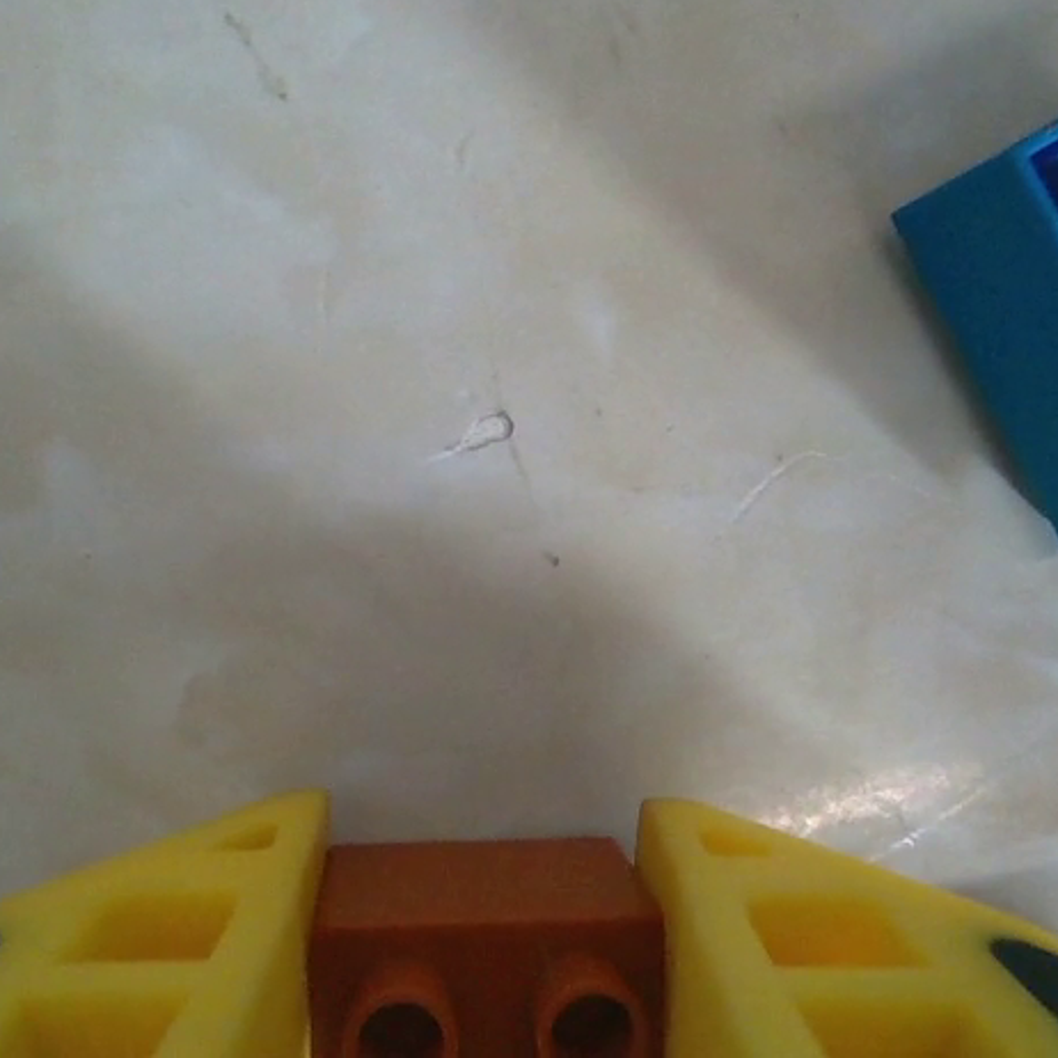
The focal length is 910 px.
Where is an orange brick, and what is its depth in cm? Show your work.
Pixel: (482, 956)
Endpoints: (310, 948), (662, 948)
Span in the image = 662 - 310 = 352 px
True span: about 3.1 cm
Distance = focal length * true span / span in the image = 910 * 3.1 / 352 = 8.0 cm
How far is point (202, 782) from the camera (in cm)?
9.4
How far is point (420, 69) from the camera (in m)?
0.096
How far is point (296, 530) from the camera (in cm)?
9.5
